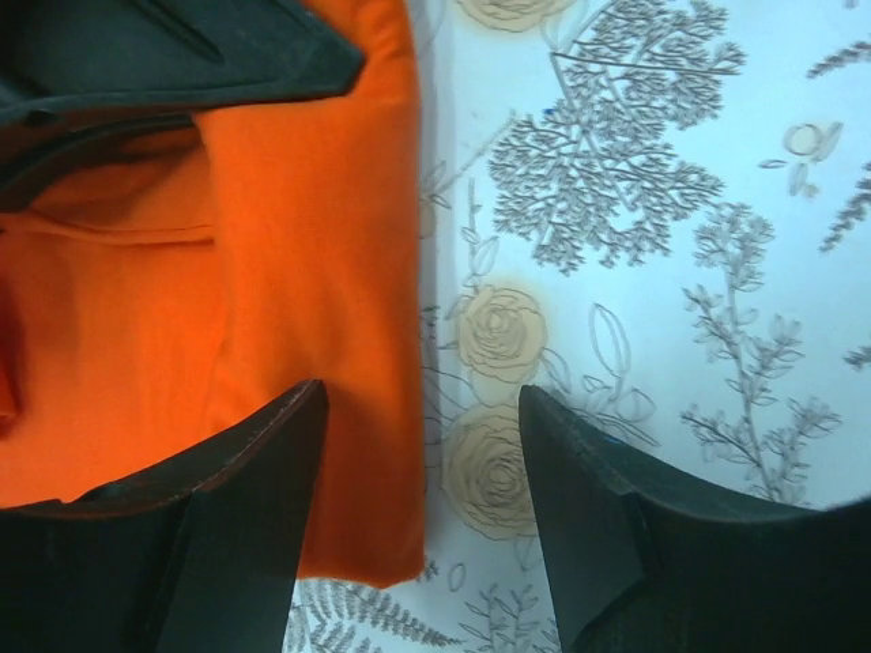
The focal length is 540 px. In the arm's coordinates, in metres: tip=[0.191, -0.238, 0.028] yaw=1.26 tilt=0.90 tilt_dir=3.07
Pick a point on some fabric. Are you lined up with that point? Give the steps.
Fabric: at (180, 285)
Going straight down, the gripper lands at: (419, 396)
Offset right in the picture ≈ -0.087 m
Offset up in the picture ≈ 0.033 m
Picture right, in the arm's axes = (cos(yaw), sin(yaw)) = (cos(1.26), sin(1.26)) = (0.306, 0.952)
Picture up, in the arm's axes = (-sin(yaw), cos(yaw)) = (-0.952, 0.306)
Move = offset right * picture right + offset up * picture up = -0.087 * (0.306, 0.952) + 0.033 * (-0.952, 0.306) = (-0.058, -0.073) m
Goal = tip + move = (0.191, -0.238) + (-0.058, -0.073) = (0.133, -0.311) m
Length of the move = sqrt((-0.058)^2 + (-0.073)^2) = 0.093 m
Lined up (within 0.02 m)? 0.093 >= 0.02, so no
